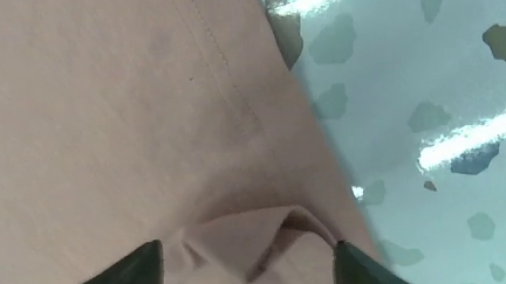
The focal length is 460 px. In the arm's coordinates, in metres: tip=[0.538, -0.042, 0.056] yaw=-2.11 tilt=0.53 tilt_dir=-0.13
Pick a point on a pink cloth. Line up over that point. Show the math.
Pink cloth: pixel (86, 96)
Where the gripper would land: (267, 210)
Gap right in the picture ~ -0.074 m
Gap up in the picture ~ 0.041 m
Picture right, in the arm's axes = (cos(yaw), sin(yaw)) = (cos(-2.11), sin(-2.11)) = (-0.513, -0.858)
Picture up, in the arm's axes = (-sin(yaw), cos(yaw)) = (0.858, -0.513)
Move = gap right * picture right + gap up * picture up = -0.074 * (-0.513, -0.858) + 0.041 * (0.858, -0.513) = (0.073, 0.042) m
Goal = tip + move = (0.538, -0.042) + (0.073, 0.042) = (0.611, 0.000) m
Length of the move = sqrt(0.073**2 + 0.042**2) = 0.084 m
Lined up before the move (within 0.02 m)? 0.084 >= 0.02, so no
